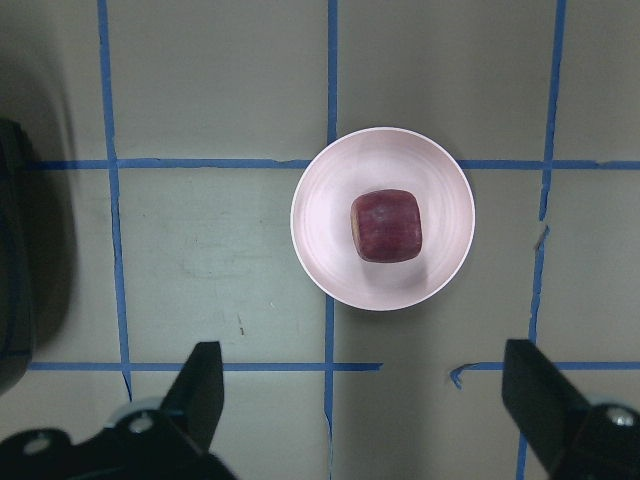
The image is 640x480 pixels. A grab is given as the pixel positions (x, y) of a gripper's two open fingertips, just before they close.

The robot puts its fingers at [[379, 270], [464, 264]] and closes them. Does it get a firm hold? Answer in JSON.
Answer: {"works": false, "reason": "slips"}

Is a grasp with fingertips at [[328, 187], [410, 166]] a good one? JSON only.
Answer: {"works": false, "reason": "misses"}

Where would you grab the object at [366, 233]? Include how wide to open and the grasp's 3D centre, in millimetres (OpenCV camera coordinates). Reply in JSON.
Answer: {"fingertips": [[344, 231], [427, 220]], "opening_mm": 83, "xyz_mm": [58, -12, 468]}

